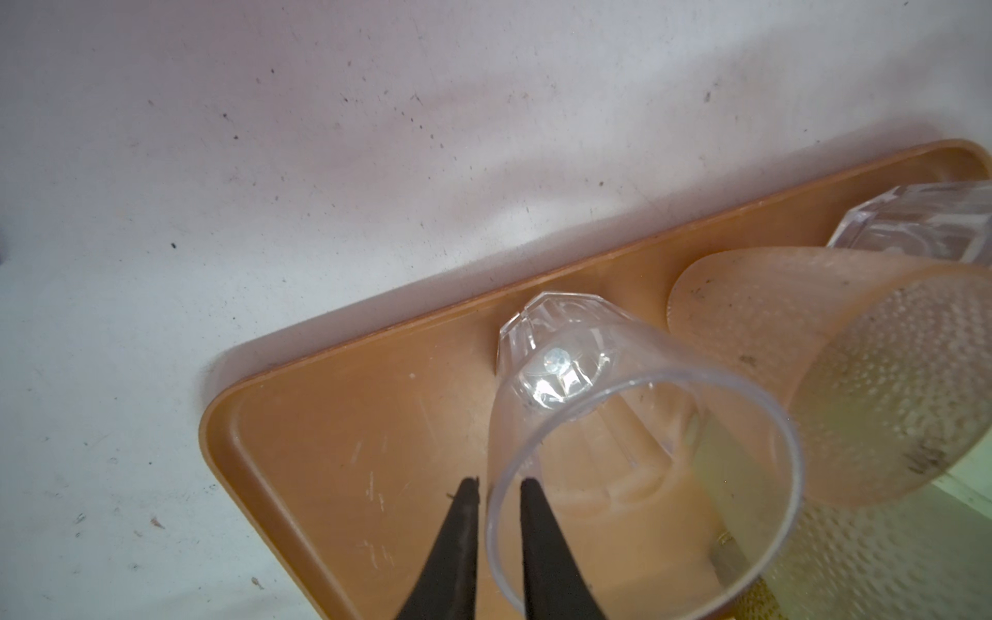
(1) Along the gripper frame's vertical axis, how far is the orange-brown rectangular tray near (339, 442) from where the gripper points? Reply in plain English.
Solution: Move the gripper 2.0 inches down.
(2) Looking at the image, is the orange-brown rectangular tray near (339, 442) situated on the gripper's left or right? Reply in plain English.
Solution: Left, I think.
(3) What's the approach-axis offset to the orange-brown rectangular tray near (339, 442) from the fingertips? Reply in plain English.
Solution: Around 2.7 inches forward.
